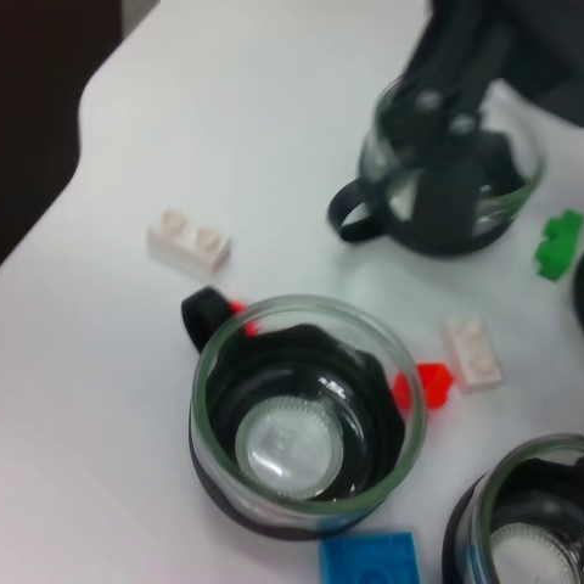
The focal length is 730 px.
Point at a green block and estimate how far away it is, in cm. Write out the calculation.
Position in the image: (555, 254)
Endpoints: (545, 239), (575, 250)
Span in the image = √((575 - 545)² + (250 - 239)²) = 32 px
Actual span ≈ 1.4 cm
Distance from the camera = focal length × actual span / span in the image = 730 × 1.4 / 32 = 31.9 cm
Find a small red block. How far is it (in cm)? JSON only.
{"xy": [436, 377], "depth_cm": 28.3}
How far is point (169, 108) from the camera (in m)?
0.345
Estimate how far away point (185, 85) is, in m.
0.355
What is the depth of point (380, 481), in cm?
24.9
